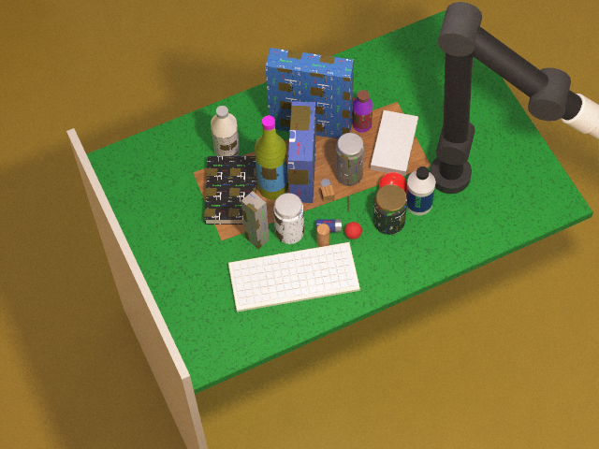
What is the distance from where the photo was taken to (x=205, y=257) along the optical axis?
10.544 feet

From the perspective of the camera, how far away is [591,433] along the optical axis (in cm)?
394.6

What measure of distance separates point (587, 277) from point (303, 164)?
56.97 inches

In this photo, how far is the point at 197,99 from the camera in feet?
14.95

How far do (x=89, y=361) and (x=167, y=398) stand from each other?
13.48 inches

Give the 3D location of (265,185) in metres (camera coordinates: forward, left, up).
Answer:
(3.234, 0.084, 0.096)

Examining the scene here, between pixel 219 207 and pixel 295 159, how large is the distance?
0.860 ft

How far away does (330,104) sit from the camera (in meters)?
3.24

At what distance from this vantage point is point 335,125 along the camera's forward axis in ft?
10.89

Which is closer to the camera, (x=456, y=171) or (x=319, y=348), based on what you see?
(x=456, y=171)

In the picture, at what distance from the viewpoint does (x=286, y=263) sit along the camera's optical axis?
318.6 centimetres

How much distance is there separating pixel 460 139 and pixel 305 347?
120.7cm

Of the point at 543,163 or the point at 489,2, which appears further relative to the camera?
the point at 489,2

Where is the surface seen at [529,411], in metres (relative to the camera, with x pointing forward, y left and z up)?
(3.984, -0.698, -0.568)

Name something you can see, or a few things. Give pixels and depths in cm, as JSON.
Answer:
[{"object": "box", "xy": [394, 142], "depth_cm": 333.2}, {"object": "keyboard", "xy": [293, 277], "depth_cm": 316.4}]

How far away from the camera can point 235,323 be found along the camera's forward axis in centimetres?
312.7

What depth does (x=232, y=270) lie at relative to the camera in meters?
3.18

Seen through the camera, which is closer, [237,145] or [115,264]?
[237,145]
